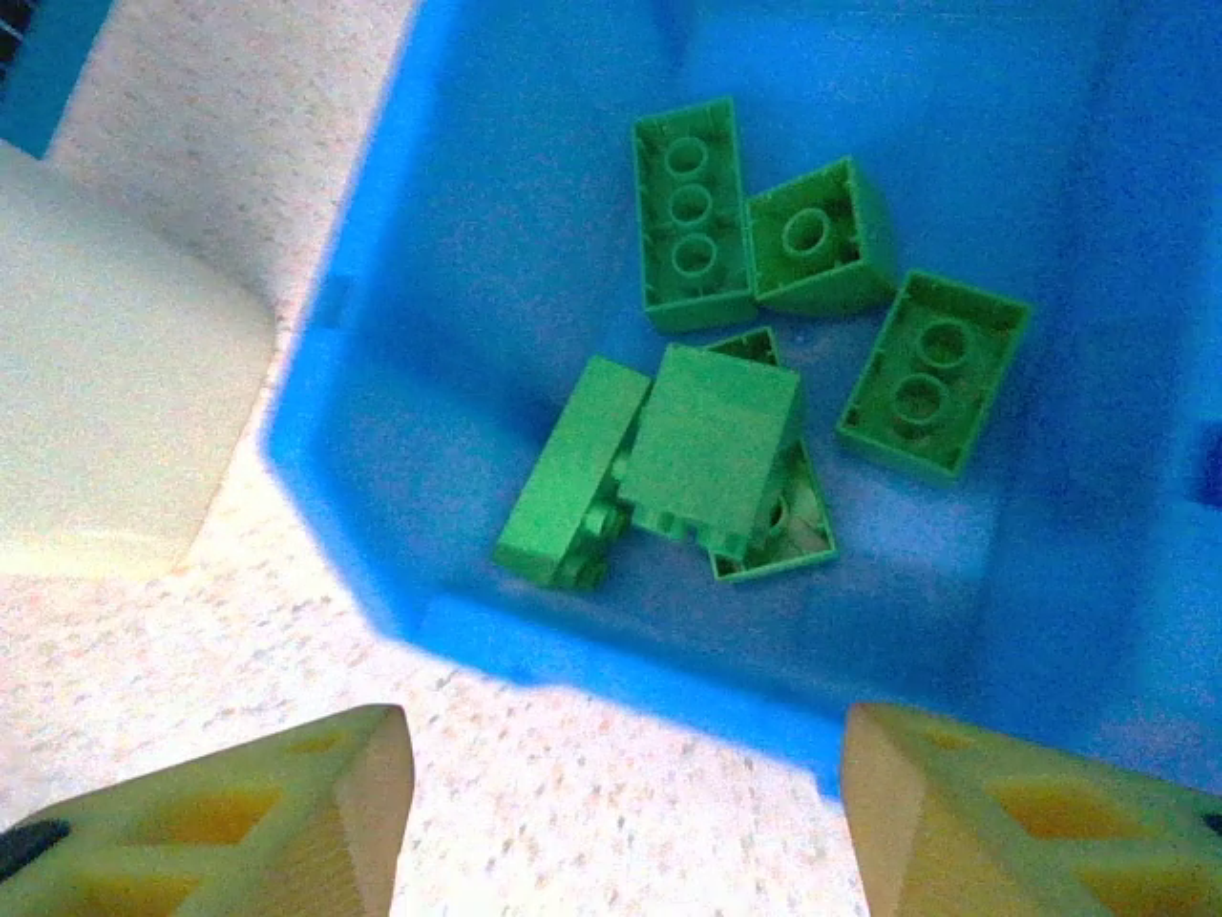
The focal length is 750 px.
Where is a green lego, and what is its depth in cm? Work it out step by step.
Location: (684, 151)
Edge pixels: (678, 112), (702, 327)
Apparent span = √((702 − 678)² + (327 − 112)²) = 216 px
Actual span ≈ 6.6 cm
Depth = focal length × actual span / apparent span = 750 × 6.6 / 216 = 22.9 cm
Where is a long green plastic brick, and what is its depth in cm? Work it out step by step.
Location: (919, 405)
Edge pixels: (892, 465), (971, 287)
Apparent span = √((971 − 892)² + (465 − 287)²) = 195 px
Actual span ≈ 5.0 cm
Depth = focal length × actual span / apparent span = 750 × 5.0 / 195 = 19.2 cm
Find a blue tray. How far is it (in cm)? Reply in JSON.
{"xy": [1037, 600], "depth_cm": 14.2}
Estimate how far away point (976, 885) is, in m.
0.061
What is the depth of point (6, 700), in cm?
28.9
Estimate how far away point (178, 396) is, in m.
0.252
